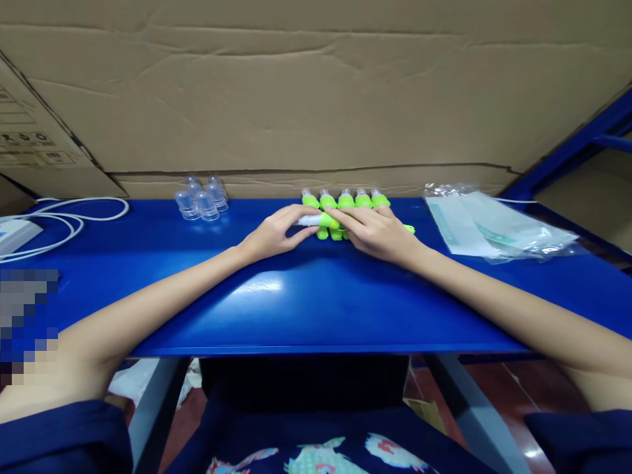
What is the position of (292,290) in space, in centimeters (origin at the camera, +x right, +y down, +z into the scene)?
(-3.6, 10.2, 29.6)

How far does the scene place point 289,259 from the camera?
1.133 ft

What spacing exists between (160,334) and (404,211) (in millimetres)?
591

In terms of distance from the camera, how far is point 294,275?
1.053 feet

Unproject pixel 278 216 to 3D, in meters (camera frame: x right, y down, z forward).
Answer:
(-0.055, -0.039, 0.291)

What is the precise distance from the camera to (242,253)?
0.287 metres

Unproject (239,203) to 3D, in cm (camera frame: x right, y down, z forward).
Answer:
(-18.2, -10.3, 46.8)

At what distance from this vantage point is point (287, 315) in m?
0.268

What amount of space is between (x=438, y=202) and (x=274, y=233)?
40.0cm

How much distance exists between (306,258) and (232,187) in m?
0.279

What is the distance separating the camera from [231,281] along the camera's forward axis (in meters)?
0.295

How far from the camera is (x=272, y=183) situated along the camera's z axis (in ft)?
1.500

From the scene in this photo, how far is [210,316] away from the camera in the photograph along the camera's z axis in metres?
0.249

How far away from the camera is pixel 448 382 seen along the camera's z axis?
0.402m

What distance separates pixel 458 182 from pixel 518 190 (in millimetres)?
154

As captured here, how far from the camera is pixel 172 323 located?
231 millimetres
